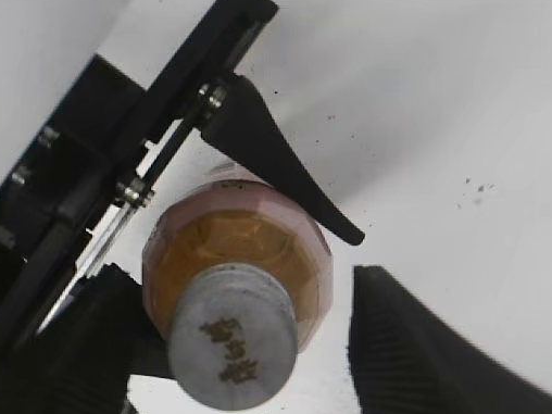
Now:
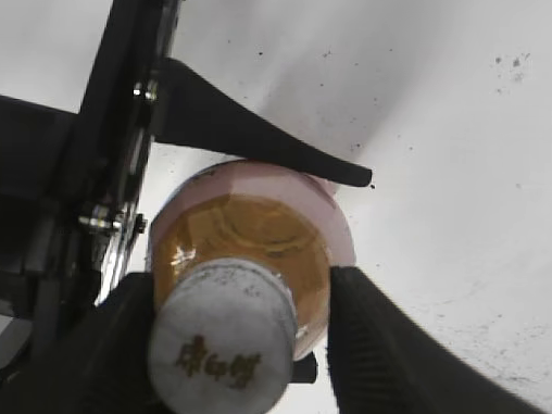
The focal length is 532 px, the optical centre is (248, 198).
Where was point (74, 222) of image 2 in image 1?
[111, 184]
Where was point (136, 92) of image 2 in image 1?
[201, 92]
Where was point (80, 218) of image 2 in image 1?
[118, 184]
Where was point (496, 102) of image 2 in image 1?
[453, 213]
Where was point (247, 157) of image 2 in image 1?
[273, 184]
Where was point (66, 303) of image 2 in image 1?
[63, 254]
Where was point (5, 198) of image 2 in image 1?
[68, 141]
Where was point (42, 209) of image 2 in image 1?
[96, 163]
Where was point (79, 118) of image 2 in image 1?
[145, 96]
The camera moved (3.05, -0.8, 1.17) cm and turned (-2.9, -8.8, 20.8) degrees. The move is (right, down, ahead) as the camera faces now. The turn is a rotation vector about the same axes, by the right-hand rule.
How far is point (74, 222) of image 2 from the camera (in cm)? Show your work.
In image 1: (111, 184)
Lens distortion: small
Corrected for the turn = (111, 184) rotated by (2.9, 8.8, -20.8) degrees = (193, 192)
Disparity in x = 193 − 74 = 119 px
Pixels from centre = 193 − 248 = -55 px
Depth = (focal length × move right − pixels from centre × move ahead) / disparity = (532 × 3.05 − (-55) × 1.17) / 119 = (1622.6 − (-64.35)) / 119 = 1686.95 / 119 = 14.2 cm
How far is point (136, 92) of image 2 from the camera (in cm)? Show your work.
In image 1: (201, 92)
Lens distortion: small
Corrected for the turn = (201, 92) rotated by (2.9, 8.8, -20.8) degrees = (241, 74)
Disparity in x = 241 − 136 = 105 px
Pixels from centre = 241 − 248 = -7 px
Depth = (focal length × move right − pixels from centre × move ahead) / disparity = (532 × 3.05 − (-7) × 1.17) / 105 = (1622.6 − (-8.19)) / 105 = 1630.79 / 105 = 15.5 cm
